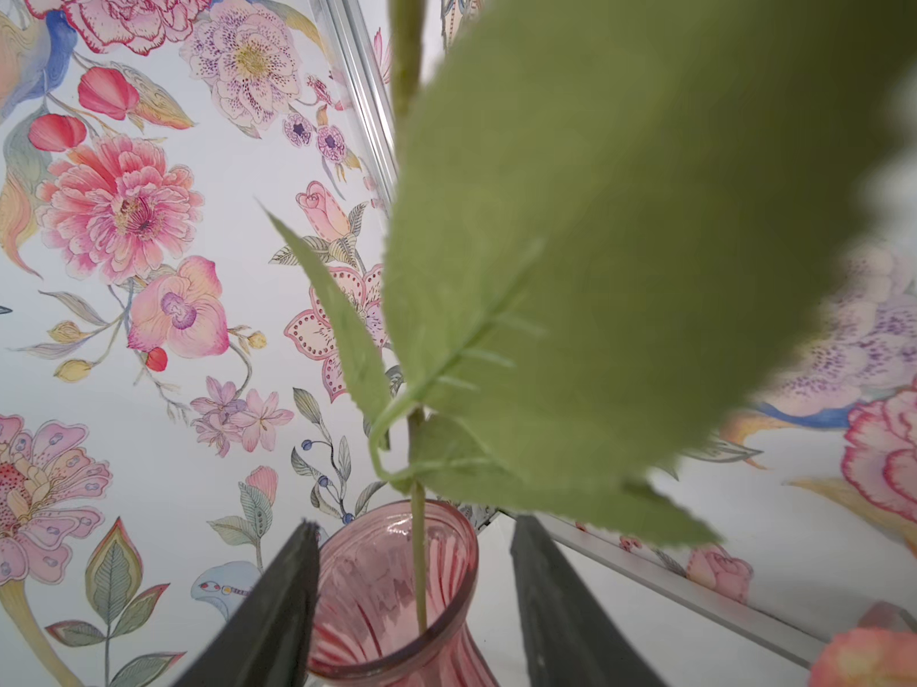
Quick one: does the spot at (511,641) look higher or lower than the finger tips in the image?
lower
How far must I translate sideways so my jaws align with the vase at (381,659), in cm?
1.3 cm to the left
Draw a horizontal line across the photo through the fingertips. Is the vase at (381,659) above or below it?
below
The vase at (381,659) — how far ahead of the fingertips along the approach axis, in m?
0.017 m
